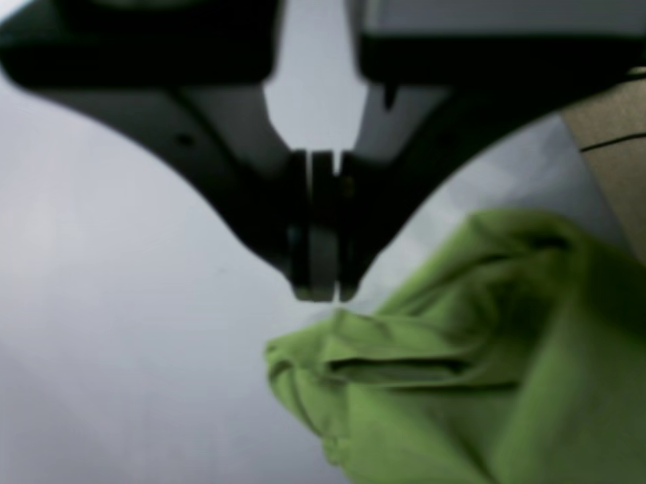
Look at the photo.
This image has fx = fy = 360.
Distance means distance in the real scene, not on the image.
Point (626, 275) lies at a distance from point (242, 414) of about 23.7 cm.
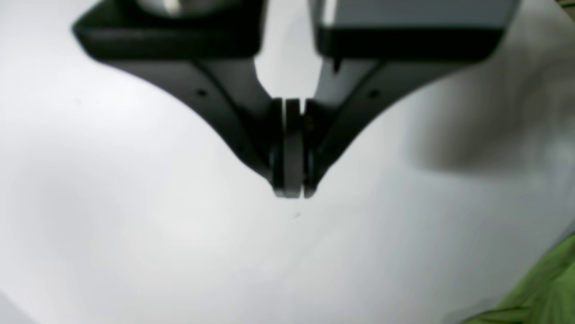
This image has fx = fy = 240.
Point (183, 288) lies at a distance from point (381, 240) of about 20.7 cm.
